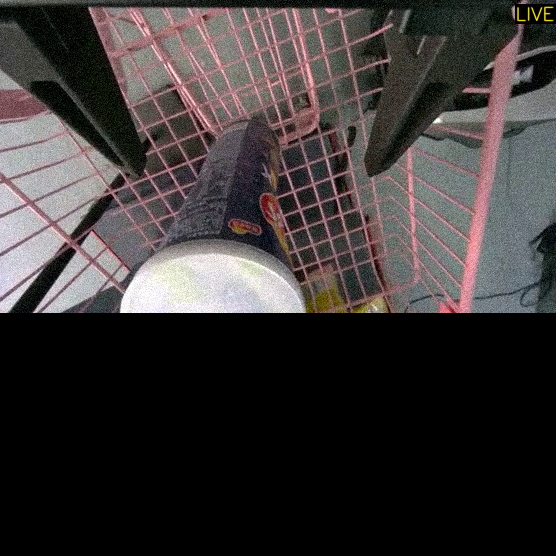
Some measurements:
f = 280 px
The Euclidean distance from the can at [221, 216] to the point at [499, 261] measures 159.3 cm.
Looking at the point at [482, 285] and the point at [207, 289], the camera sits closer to the point at [207, 289].
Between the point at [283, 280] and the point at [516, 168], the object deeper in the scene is the point at [516, 168].
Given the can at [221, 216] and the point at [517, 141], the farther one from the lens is the point at [517, 141].
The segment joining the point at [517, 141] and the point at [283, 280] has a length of 124.4 cm.
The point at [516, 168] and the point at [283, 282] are 130.1 cm apart.
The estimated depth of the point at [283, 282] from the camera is 11.4 cm.
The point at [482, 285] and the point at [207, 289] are 166.4 cm apart.
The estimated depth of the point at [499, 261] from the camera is 127.2 cm.
